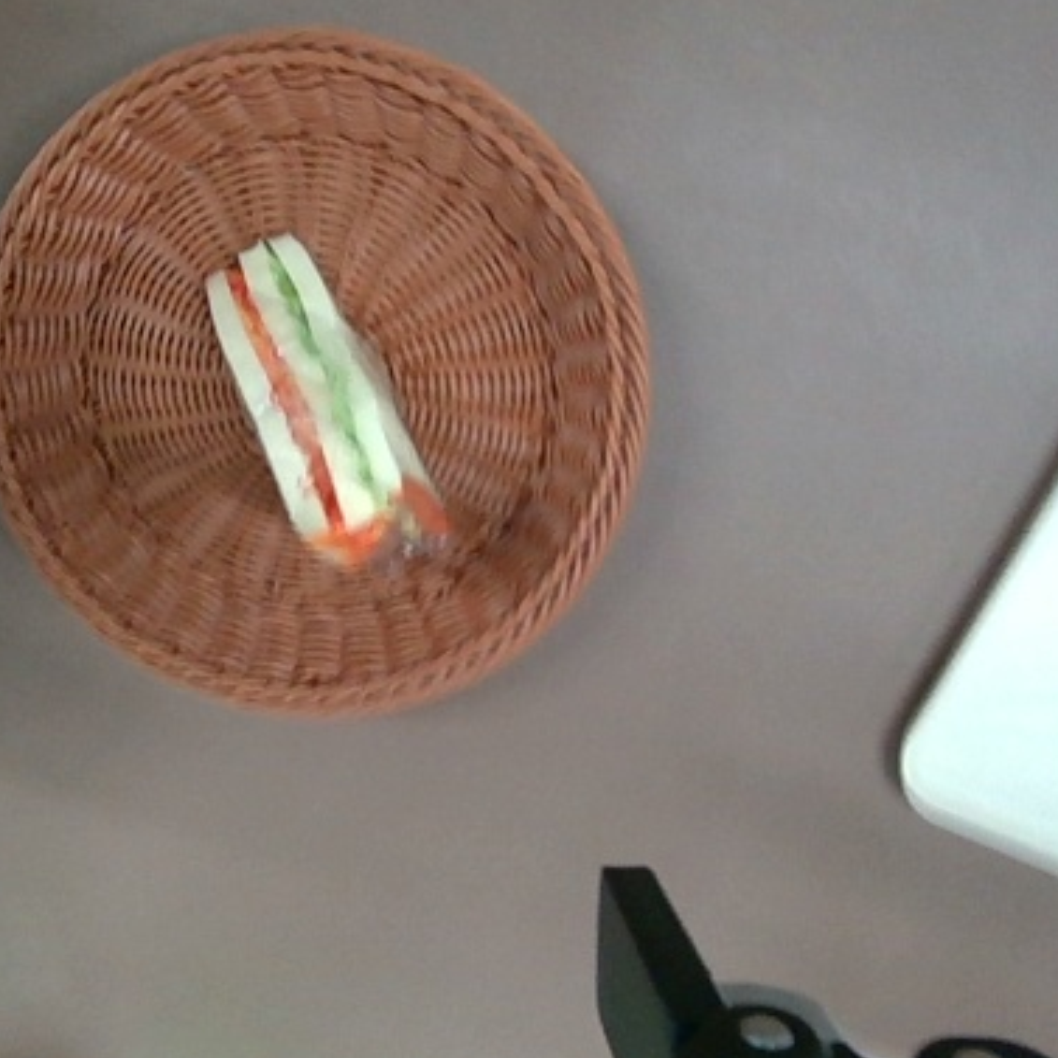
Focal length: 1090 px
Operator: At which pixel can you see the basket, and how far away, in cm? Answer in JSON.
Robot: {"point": [481, 259], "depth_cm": 49.1}
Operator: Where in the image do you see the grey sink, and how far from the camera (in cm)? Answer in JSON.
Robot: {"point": null, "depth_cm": null}
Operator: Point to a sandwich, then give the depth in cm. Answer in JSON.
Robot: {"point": [315, 394], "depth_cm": 43.0}
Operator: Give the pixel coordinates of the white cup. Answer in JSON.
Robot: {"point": null}
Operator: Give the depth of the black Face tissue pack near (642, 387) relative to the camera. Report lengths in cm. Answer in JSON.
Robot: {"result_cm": null}
